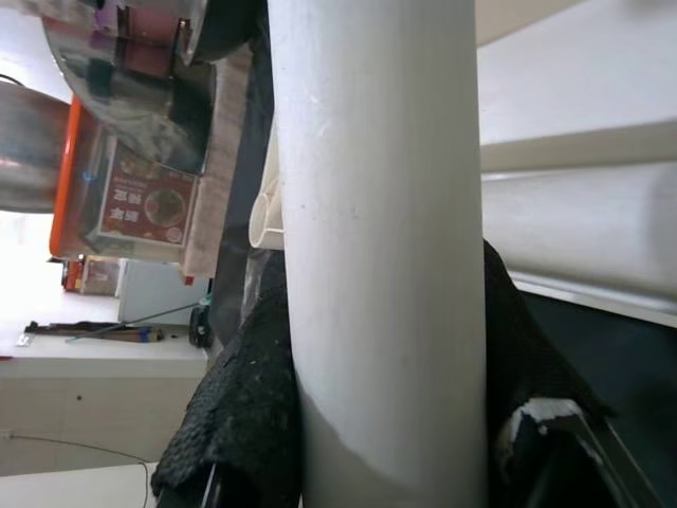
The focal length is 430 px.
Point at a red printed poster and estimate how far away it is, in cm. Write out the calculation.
Location: (149, 196)
Opposite edges: (140, 239), (155, 164)
Apparent span = sqrt((155 - 140)^2 + (239 - 164)^2) = 76 px
Real span ≈ 16.5 cm
Distance from the camera = focal length * real span / apparent span = 430 * 16.5 / 76 = 93.4 cm
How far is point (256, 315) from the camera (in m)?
0.07
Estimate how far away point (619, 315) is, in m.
0.14
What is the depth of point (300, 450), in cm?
6.3
